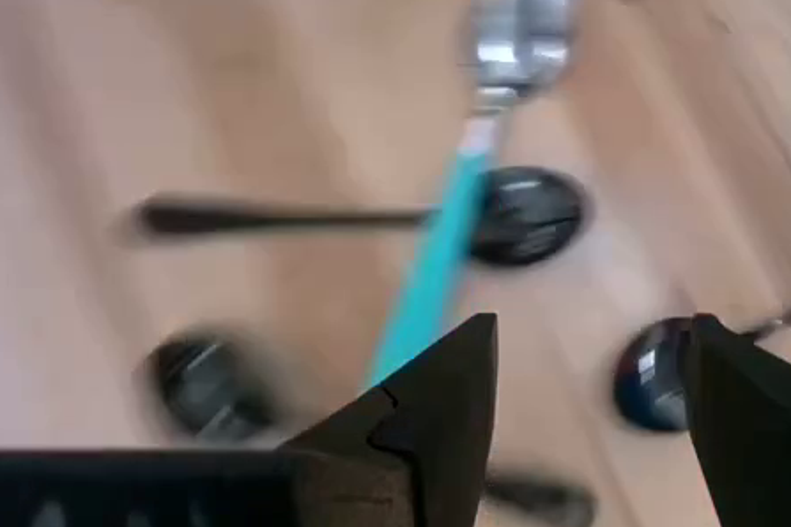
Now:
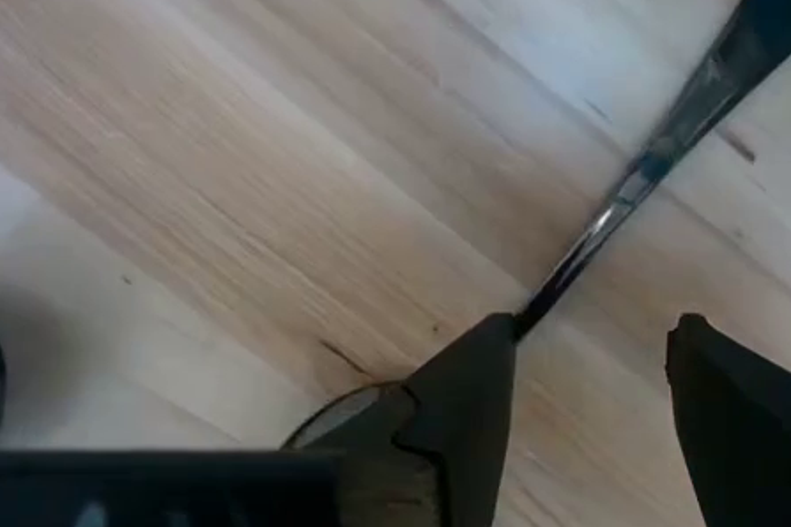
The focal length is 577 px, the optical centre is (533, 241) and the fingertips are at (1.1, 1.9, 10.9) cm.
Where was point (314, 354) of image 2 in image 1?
[671, 292]
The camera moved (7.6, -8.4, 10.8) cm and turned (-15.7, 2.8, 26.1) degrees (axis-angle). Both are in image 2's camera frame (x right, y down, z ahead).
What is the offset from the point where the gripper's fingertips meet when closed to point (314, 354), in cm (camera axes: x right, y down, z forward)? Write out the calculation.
In image 1: (671, 292)
Lens distortion: small
Without the rotation = (671, 292) rotated by (15.7, -2.8, -26.1) degrees = (618, 77)
Parallax in x = 618 - 314 = 304 px
Pixels from centre = 618 - 533 = 85 px
Depth = (focal length · move right - pixels from centre · move ahead) / parallax = (577 · 7.6 - 85 · 10.8) / 304 = (4385.2 - 918) / 304 = 3467.2 / 304 = 11.4 cm
Right of the camera = (x - centre x) · depth / focal length = (314 - 533) · 11.4 / 577 = -4.3 cm
Down from the camera = (y - centre y) · depth / focal length = (354 - 241) · 11.4 / 577 = 2.2 cm
Offset = (right, down, depth) - fingertips = (-4.3, 2.2, 11.4) - (1.1, 1.9, 10.9) = (-5.4, 0.3, 0.5) cm
Is that point where the fingertips would close? no
